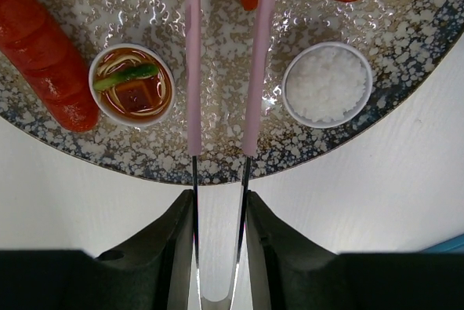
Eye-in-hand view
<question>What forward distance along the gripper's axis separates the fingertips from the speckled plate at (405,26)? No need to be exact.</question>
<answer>around 6 cm</answer>
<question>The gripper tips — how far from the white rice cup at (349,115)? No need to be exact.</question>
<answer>around 8 cm</answer>
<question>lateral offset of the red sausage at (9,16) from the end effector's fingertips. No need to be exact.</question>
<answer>left by 9 cm</answer>
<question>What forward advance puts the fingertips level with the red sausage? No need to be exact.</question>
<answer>around 5 cm</answer>
